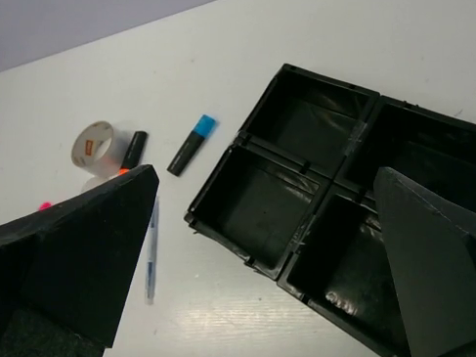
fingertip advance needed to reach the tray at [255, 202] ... 6.8 in
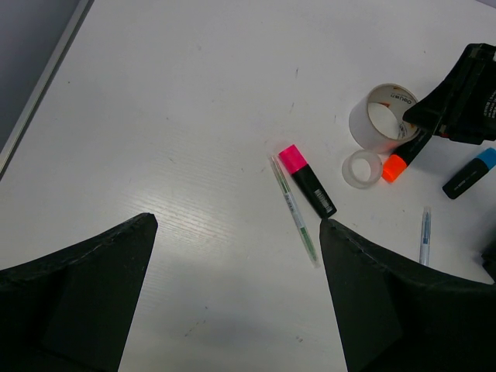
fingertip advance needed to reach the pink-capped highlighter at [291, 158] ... 7.7 in
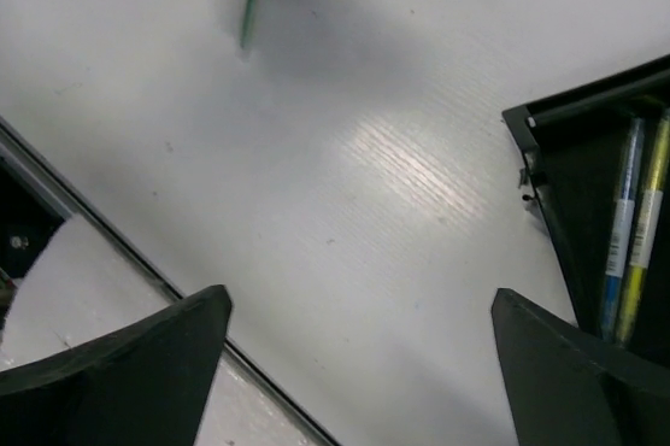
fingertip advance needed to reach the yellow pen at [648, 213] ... 4.7 in
